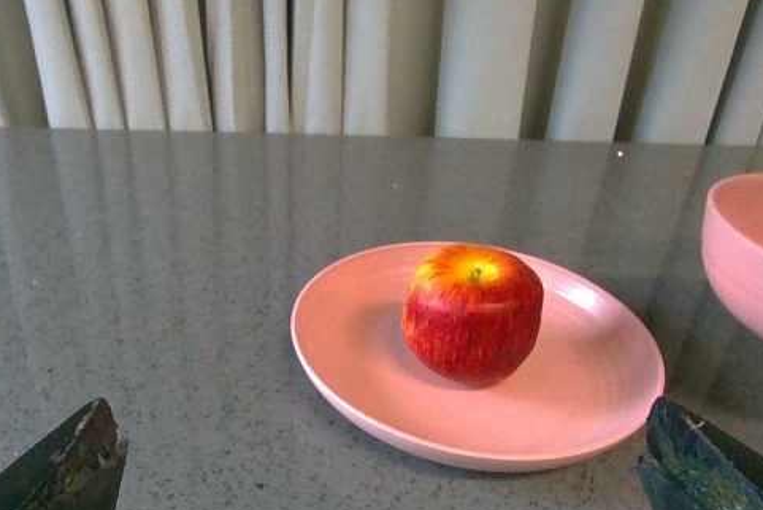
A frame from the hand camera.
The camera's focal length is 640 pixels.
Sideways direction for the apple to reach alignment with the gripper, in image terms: left.
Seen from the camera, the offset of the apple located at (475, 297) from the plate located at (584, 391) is 0.064 m to the left, 0.050 m up and 0.026 m back.
